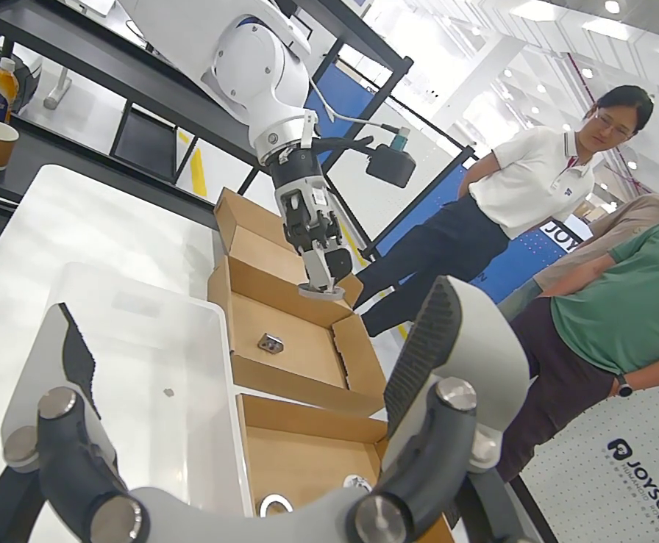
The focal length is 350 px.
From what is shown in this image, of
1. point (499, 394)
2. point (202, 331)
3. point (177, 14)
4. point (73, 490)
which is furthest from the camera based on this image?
point (202, 331)

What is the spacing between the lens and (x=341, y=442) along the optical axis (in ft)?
1.774

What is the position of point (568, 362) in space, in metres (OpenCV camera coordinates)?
(0.712, 0.275, 1.164)

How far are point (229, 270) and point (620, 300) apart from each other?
1119 millimetres

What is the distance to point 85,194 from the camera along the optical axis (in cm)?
50.2

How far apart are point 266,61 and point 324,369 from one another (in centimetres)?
48.1

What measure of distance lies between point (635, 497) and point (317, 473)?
170.5 centimetres

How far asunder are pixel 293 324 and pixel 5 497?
0.609 metres

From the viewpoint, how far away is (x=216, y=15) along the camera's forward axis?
0.324 m

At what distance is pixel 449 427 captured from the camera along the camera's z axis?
0.243 ft

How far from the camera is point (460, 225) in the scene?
1486 millimetres

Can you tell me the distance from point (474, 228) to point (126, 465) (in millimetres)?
1427

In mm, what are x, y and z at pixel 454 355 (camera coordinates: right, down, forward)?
(27, 19, 83)

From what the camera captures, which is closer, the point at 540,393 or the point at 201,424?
the point at 201,424

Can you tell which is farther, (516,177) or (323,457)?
(516,177)

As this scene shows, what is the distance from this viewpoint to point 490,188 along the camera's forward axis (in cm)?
144.5

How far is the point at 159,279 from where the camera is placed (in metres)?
0.497

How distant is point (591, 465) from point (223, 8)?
2.065 metres

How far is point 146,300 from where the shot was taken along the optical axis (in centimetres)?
41.0

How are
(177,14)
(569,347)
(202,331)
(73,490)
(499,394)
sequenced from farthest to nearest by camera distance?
1. (569,347)
2. (202,331)
3. (177,14)
4. (499,394)
5. (73,490)

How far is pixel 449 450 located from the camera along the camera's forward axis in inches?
2.79

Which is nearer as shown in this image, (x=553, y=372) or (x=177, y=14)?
(x=177, y=14)

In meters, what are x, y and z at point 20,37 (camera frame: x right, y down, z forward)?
(-0.543, -0.419, 0.510)
